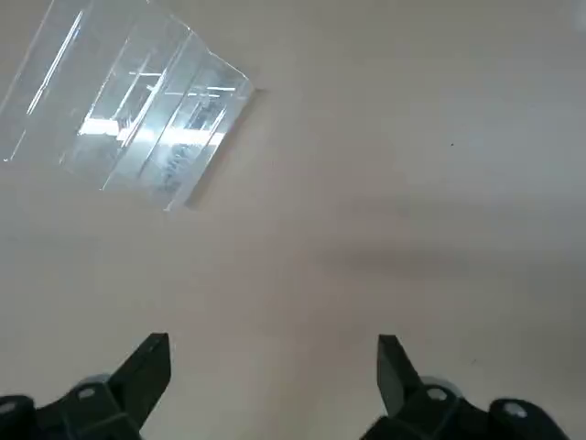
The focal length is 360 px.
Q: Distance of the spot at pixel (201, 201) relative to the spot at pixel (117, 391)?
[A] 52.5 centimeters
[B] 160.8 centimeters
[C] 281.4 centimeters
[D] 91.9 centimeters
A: A
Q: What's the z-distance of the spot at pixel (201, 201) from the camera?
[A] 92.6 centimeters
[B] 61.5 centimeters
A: B
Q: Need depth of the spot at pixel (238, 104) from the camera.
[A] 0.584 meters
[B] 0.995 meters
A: A
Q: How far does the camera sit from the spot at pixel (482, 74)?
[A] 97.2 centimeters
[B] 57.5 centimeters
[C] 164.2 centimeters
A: B
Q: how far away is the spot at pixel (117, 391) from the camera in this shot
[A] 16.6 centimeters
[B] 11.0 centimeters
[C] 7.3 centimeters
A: B
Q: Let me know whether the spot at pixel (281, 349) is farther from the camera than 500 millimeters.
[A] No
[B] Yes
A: B
